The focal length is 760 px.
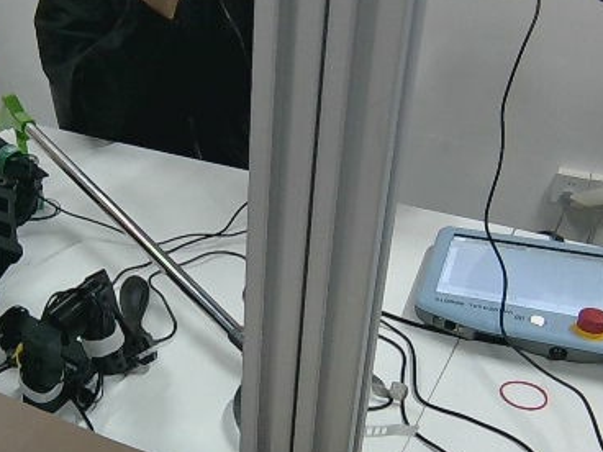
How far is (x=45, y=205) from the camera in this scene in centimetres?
104.5

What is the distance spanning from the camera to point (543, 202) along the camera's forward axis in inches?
91.25

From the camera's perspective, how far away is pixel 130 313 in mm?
763

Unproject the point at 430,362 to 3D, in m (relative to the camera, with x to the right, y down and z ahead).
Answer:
(0.131, 0.140, 0.785)

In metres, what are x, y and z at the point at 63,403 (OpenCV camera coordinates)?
(-0.218, 0.162, 0.666)

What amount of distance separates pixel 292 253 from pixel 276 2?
0.353 feet

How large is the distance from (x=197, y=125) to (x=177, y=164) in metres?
0.133

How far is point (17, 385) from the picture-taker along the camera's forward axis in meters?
0.698

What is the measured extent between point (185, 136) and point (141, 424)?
750mm

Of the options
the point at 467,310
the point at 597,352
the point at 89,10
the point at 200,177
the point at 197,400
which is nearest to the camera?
the point at 197,400

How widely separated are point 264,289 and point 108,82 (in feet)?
3.184

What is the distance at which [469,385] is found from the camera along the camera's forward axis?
75.4cm

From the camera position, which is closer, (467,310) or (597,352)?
(597,352)

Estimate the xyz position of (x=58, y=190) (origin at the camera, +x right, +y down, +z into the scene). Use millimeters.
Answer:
(-359, -53, 1097)

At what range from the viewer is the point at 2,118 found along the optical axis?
111.3cm

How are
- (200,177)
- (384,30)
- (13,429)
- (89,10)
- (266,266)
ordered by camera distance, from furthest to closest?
(89,10), (200,177), (13,429), (266,266), (384,30)

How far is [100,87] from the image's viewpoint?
1253 millimetres

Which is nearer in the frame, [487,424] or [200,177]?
[487,424]

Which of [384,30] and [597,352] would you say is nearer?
[384,30]

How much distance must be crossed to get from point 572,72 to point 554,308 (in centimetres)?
148.5

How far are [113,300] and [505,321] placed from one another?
39.8cm

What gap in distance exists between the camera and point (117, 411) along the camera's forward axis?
67.6 centimetres

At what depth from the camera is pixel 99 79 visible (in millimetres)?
1246
